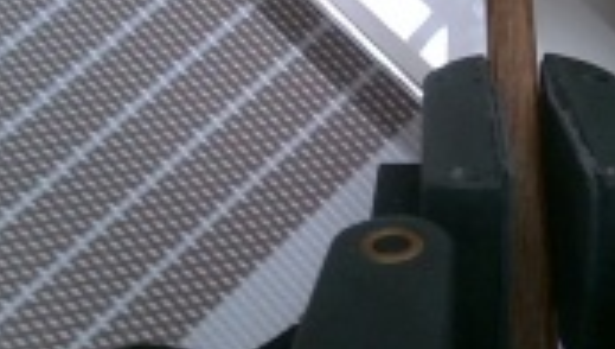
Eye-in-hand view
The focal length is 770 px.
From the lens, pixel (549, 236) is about 0.089 metres away.
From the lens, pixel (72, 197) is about 0.150 metres away.
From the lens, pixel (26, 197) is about 0.151 metres away.
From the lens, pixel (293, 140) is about 0.147 metres away.
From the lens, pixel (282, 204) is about 0.146 metres away.
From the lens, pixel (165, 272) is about 0.146 metres away.
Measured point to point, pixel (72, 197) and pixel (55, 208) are 0.003 metres apart.
